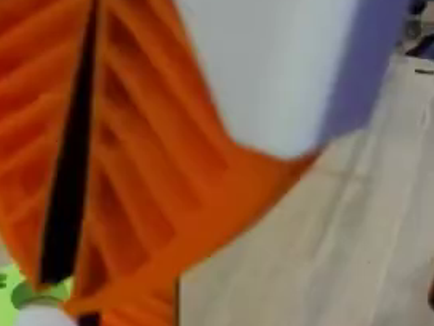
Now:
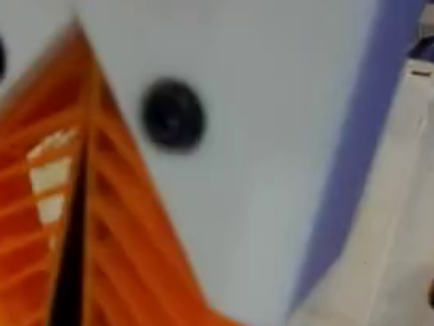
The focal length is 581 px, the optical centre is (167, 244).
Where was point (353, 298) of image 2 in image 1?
[357, 297]
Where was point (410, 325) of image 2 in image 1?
[415, 324]
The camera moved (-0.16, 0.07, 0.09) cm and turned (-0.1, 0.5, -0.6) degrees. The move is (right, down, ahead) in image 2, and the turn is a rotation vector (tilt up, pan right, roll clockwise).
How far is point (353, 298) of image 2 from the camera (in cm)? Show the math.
Match in image 1: (357, 297)
Lens distortion: small
Corrected for the turn = (357, 297) rotated by (0.1, -0.5, 0.6) degrees = (351, 298)
Parallax in x = 351 − 353 = -2 px, too small to triangulate
Depth ≈ 43.6 cm
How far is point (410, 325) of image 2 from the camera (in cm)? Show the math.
Match in image 1: (415, 324)
Lens distortion: small
Corrected for the turn = (415, 324) rotated by (0.1, -0.5, 0.6) degrees = (408, 325)
Parallax in x = 408 − 410 = -2 px, too small to triangulate
Depth ≈ 41.5 cm
